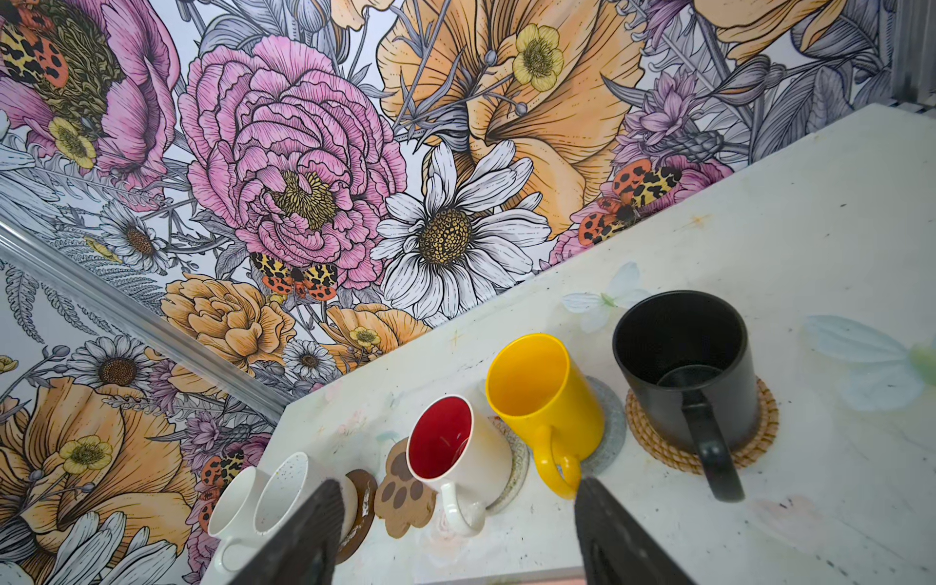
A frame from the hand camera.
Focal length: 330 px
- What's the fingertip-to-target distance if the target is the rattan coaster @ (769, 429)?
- 28.1 centimetres
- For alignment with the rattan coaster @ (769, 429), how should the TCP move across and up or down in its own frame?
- right by 23.6 centimetres and down by 9.8 centimetres
